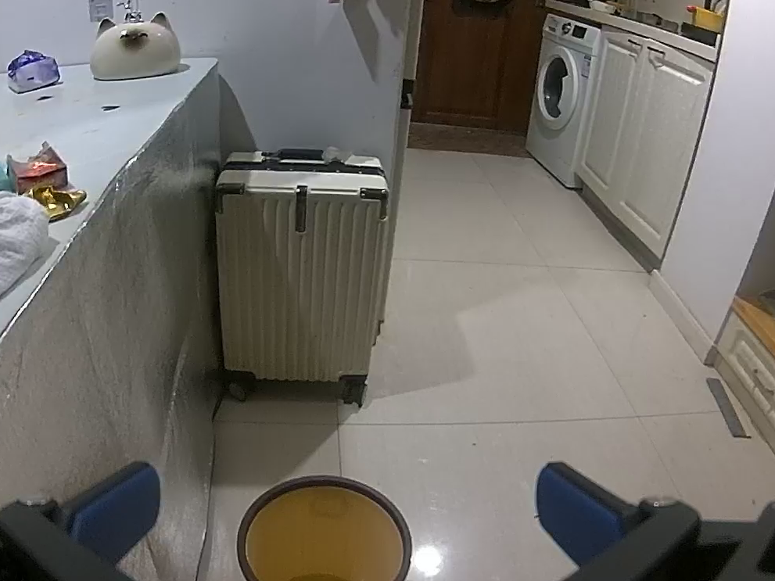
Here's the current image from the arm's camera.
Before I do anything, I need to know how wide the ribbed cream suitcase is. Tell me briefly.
Just about 35.1 cm.
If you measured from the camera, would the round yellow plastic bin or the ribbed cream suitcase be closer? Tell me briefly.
The round yellow plastic bin sits closer.
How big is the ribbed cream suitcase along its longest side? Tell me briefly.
It measures roughly 52.5 cm.
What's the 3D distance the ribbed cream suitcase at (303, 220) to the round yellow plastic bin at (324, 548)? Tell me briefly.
It's about 62.3 cm.
